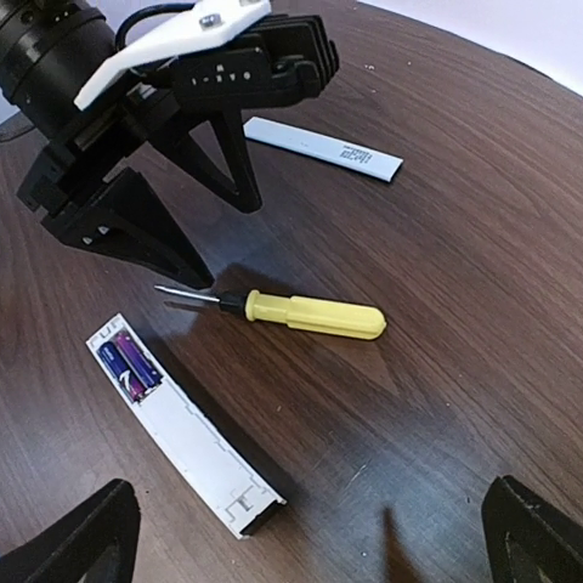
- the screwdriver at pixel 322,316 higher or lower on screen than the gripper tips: higher
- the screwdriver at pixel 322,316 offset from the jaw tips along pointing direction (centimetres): 14.7
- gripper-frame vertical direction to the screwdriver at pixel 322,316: down
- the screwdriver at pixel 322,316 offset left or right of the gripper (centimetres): 0.7 to the right
